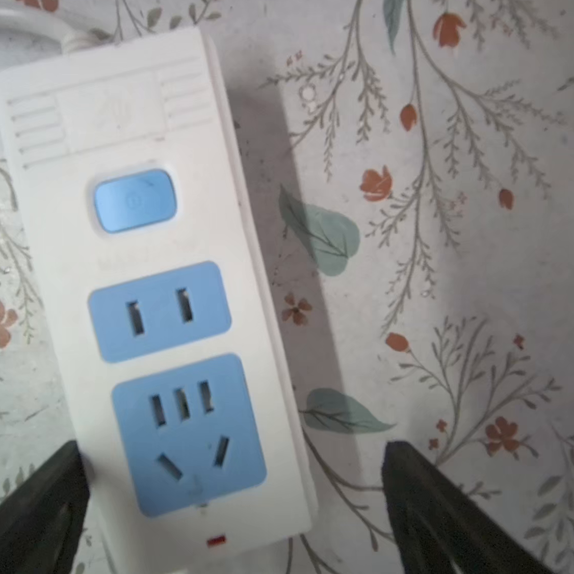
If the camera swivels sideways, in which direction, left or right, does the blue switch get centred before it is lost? left
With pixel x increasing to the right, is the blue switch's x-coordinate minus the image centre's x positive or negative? negative
